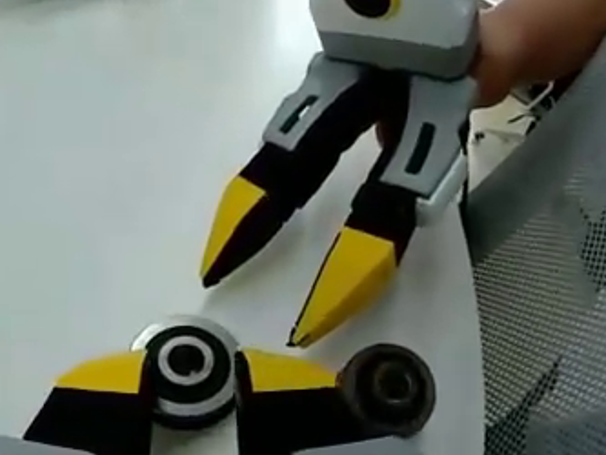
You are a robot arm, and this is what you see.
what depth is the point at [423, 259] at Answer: 222 millimeters
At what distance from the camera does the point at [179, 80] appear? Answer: 320 millimeters
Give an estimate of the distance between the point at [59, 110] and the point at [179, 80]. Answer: 115 millimeters
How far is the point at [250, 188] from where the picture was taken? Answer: 165 millimeters
